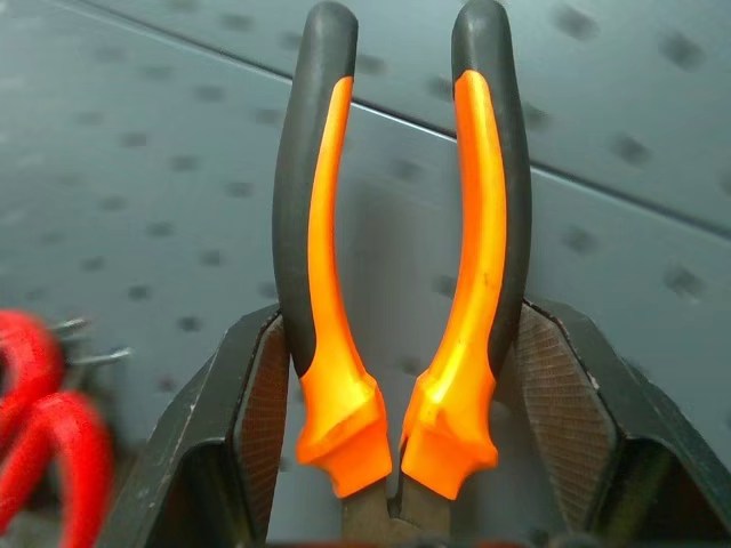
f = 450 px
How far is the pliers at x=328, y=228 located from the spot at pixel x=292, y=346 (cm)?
2.3
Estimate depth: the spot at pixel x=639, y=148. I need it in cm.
10.5
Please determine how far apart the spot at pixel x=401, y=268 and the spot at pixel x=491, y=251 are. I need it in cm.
3.6
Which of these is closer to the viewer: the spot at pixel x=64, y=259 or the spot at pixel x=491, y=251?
spot at pixel x=491, y=251
